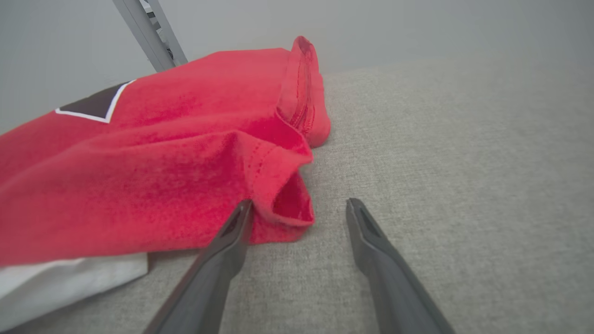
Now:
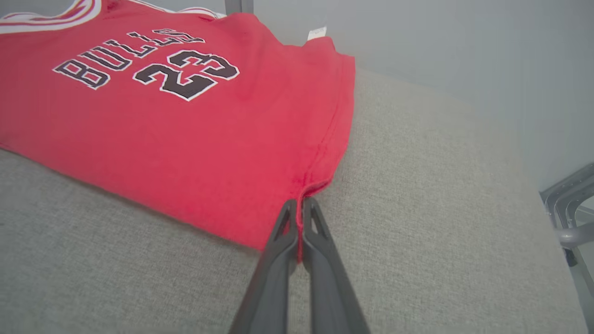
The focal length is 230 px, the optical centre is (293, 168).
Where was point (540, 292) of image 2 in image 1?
out of view
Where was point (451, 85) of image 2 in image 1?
[450, 53]
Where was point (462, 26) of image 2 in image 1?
out of view
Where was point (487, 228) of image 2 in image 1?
out of view
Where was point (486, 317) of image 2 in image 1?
out of view
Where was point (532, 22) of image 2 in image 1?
out of view
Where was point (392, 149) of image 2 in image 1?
[490, 217]
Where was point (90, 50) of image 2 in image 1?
out of view
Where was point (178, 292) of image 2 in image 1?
out of view
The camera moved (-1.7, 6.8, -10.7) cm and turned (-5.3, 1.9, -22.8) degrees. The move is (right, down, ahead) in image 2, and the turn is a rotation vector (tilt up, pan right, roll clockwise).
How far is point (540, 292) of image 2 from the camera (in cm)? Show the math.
In image 1: out of view, so can't triangulate
Depth ≈ 16.3 cm
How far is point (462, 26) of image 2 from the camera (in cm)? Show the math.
In image 1: out of view, so can't triangulate
Depth ≈ 43.6 cm
